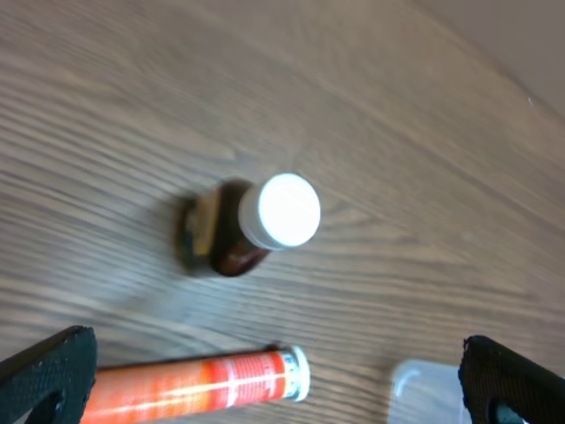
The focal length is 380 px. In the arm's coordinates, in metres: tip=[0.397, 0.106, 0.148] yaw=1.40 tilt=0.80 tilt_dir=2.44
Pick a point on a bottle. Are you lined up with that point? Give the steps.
Bottle: at (250, 219)
Spot straight below the gripper: (155, 316)
Gap right in the image ≈ 0.015 m
Gap up in the image ≈ 0.043 m
Image right, in the arm's axes = (cos(yaw), sin(yaw)) = (cos(1.40), sin(1.40)) = (0.170, 0.985)
Image up, in the arm's axes = (-sin(yaw), cos(yaw)) = (-0.985, 0.170)
Move = gap right × image right + gap up × image up = 0.015 × (0.170, 0.985) + 0.043 × (-0.985, 0.170) = (-0.040, 0.022) m
Target = tip + move = (0.397, 0.106) + (-0.040, 0.022) = (0.357, 0.128) m
Length of the move = √((-0.040)² + 0.022²) = 0.046 m
Lined up (within 0.02 m)? 0.046 ≥ 0.02, so no
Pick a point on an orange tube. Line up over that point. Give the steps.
Orange tube: at (140, 393)
Spot straight below the gripper: (155, 316)
Gap right in the image ≈ -0.009 m
Gap up in the image ≈ -0.037 m
Image right, in the arm's axes = (cos(yaw), sin(yaw)) = (cos(1.40), sin(1.40)) = (0.170, 0.985)
Image up, in the arm's axes = (-sin(yaw), cos(yaw)) = (-0.985, 0.170)
Move = gap right × image right + gap up × image up = -0.009 × (0.170, 0.985) + (-0.037) × (-0.985, 0.170) = (0.035, -0.015) m
Target = tip + move = (0.397, 0.106) + (0.035, -0.015) = (0.432, 0.091) m
Length of the move = √(0.035² + (-0.015)²) = 0.038 m
Lined up before moving (within 0.02 m)? 0.038 ≥ 0.02, so no
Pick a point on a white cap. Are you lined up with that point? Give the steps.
White cap: at (279, 206)
Spot straight below the gripper: (155, 316)
Gap right in the image ≈ 0.024 m
Gap up in the image ≈ 0.049 m
Image right, in the arm's axes = (cos(yaw), sin(yaw)) = (cos(1.40), sin(1.40)) = (0.170, 0.985)
Image up, in the arm's axes = (-sin(yaw), cos(yaw)) = (-0.985, 0.170)
Move = gap right × image right + gap up × image up = 0.024 × (0.170, 0.985) + 0.049 × (-0.985, 0.170) = (-0.044, 0.032) m
Target = tip + move = (0.397, 0.106) + (-0.044, 0.032) = (0.353, 0.138) m
Length of the move = √((-0.044)² + 0.032²) = 0.054 m
Lined up (within 0.02 m)? 0.054 ≥ 0.02, so no
